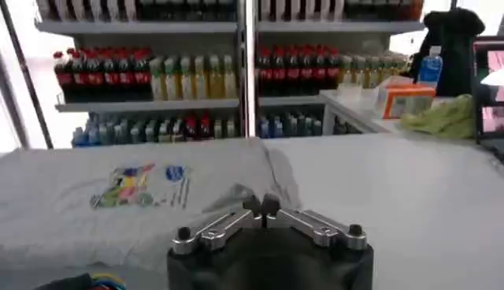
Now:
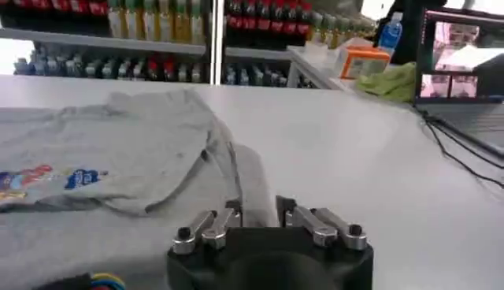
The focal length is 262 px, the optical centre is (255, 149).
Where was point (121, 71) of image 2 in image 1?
[162, 130]
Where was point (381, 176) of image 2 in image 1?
[467, 239]
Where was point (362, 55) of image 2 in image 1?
[404, 93]
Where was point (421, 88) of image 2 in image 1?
[483, 122]
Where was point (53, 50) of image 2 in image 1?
[103, 118]
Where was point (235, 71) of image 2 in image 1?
[269, 119]
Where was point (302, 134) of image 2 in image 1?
[357, 189]
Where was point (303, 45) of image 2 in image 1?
[336, 88]
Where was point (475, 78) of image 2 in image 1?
out of view
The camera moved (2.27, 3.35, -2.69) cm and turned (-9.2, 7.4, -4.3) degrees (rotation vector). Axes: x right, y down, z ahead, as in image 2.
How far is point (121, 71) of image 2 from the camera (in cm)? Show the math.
In image 1: (162, 130)
Lens distortion: small
Without the rotation = (162, 130) rotated by (9.2, -7.4, 4.3) degrees = (122, 75)
Shift in y = 75 - 71 = 4 px, too small to triangulate
Depth by eye ~ 128.4 cm
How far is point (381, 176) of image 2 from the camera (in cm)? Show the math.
In image 1: (467, 239)
Lens distortion: small
Without the rotation = (467, 239) rotated by (9.2, -7.4, 4.3) degrees = (404, 201)
Shift in y = 201 - 176 = 25 px
Pixels from centre = 201 - 149 = 52 px
Depth = (focal length * move down - pixels from centre * move ahead) / shift = (262 * 3.35 - 52 * (-2.69)) / 25 = (877.7 - (-139.88)) / 25 = 1017.58 / 25 = 40.7 cm
